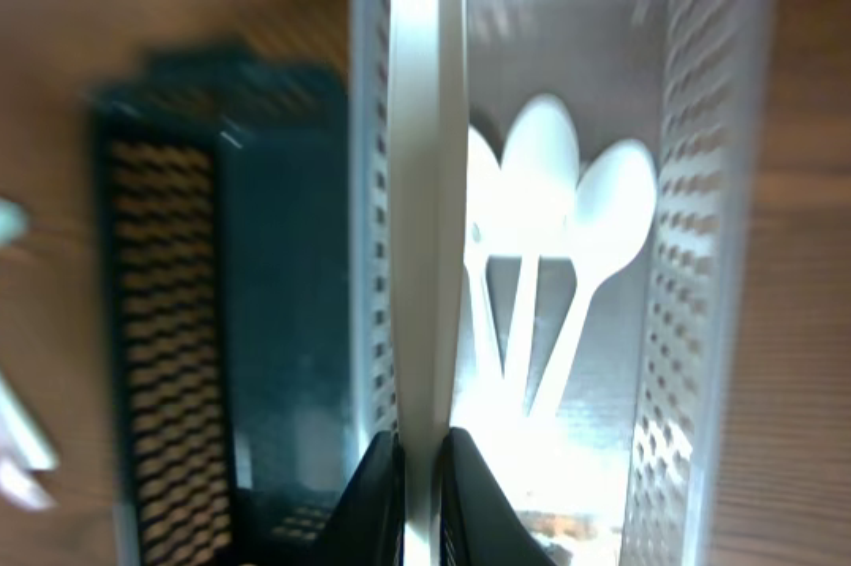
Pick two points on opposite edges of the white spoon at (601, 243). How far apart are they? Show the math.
Real span ≈ 14.1 cm
Edges: (550, 416), (633, 141)
Span in pixels = √((633 − 550)² + (416 − 141)²) = 287 px
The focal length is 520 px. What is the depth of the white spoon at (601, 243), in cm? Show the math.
Depth = focal length × real span ÷ span in pixels = 520 × 14.1 ÷ 287 = 25.5 cm
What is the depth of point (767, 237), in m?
0.226
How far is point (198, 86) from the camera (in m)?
0.204
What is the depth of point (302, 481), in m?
0.314
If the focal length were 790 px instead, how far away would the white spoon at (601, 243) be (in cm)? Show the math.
Depth = focal length × real span ÷ span in pixels = 790 × 14.1 ÷ 287 = 38.8 cm
